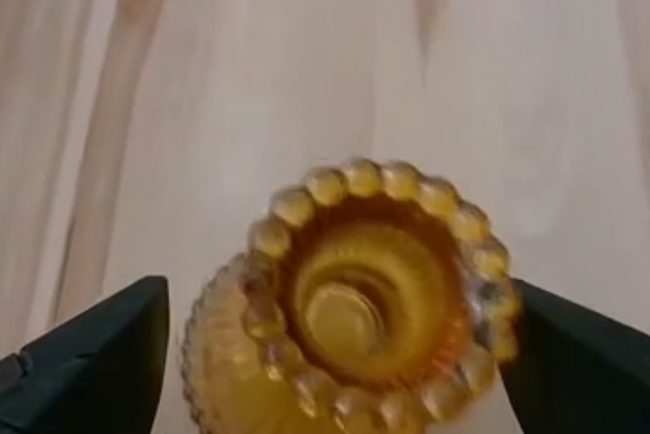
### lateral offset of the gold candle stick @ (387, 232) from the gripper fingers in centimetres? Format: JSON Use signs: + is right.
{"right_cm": 0.8}

